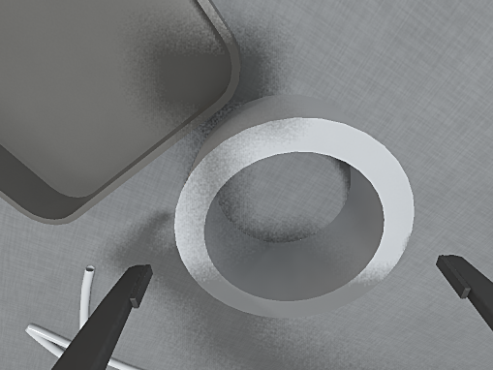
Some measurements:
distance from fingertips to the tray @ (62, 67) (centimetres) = 13.2
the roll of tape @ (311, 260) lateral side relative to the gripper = right
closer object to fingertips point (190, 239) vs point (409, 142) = point (190, 239)
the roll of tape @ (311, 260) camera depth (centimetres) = 16.9
